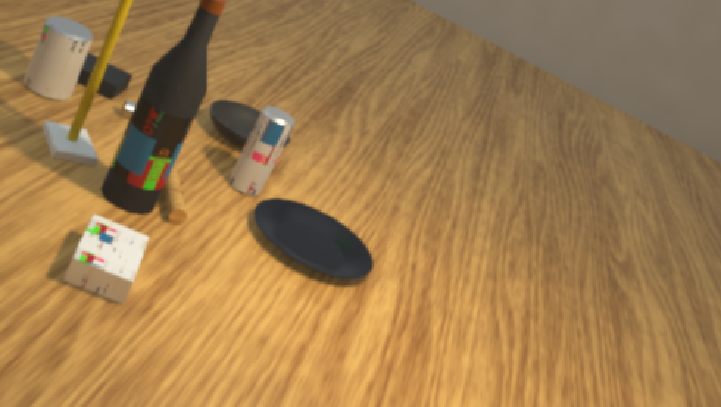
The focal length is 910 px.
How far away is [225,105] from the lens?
5.168 ft

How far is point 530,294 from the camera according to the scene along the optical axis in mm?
1576

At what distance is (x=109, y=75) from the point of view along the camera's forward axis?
1.453 m

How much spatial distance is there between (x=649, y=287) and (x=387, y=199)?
613 millimetres

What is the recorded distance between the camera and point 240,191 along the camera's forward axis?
1.372 meters

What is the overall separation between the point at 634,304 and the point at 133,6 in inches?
46.19

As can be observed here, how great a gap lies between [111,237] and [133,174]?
13.3 cm

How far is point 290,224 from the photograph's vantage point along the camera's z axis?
4.460 feet

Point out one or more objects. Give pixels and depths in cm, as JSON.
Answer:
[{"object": "bottle", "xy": [162, 116], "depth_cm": 111.4}, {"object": "can", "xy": [58, 58], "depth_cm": 130.3}, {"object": "box", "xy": [106, 259], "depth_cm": 99.5}]

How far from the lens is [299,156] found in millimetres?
1617

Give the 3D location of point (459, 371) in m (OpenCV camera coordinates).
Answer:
(0.130, 0.222, 1.237)

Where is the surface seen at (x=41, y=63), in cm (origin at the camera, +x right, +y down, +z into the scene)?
(-47.2, -20.7, 130.9)

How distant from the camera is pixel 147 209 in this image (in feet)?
3.886

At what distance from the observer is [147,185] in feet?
3.799

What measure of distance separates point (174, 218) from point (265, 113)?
23.1 centimetres
